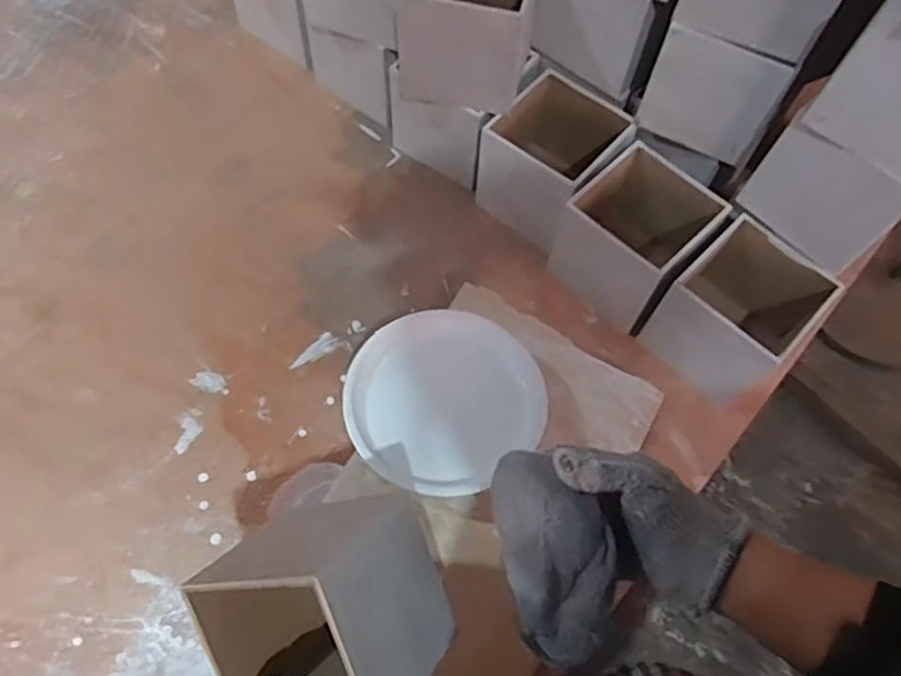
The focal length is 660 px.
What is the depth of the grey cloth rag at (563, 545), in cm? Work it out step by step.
Endpoints: (526, 450), (571, 667)
True size ≈ 13.8 cm
Size in pixels = √((571 − 526)² + (667 − 450)²) = 222 px
Distance from the camera = focal length × true size ÷ size in pixels = 660 × 13.8 ÷ 222 = 41.0 cm
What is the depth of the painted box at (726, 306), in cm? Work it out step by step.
Endpoints: (790, 248), (686, 380)
True size ≈ 15.7 cm
Size in pixels = √((790 − 686)² + (380 − 248)²) = 168 px
Distance from the camera = focal length × true size ÷ size in pixels = 660 × 15.7 ÷ 168 = 61.7 cm
